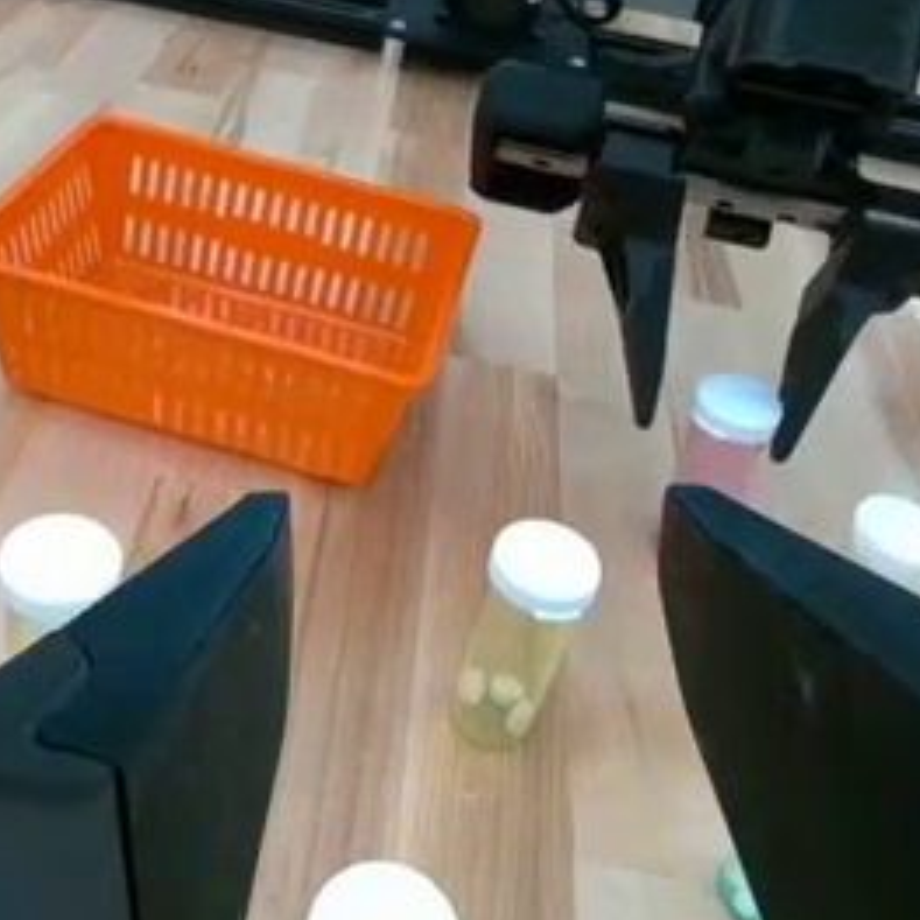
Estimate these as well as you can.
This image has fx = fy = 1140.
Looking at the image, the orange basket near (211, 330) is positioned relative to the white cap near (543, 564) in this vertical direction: up.
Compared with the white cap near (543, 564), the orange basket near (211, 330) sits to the left in the photo.
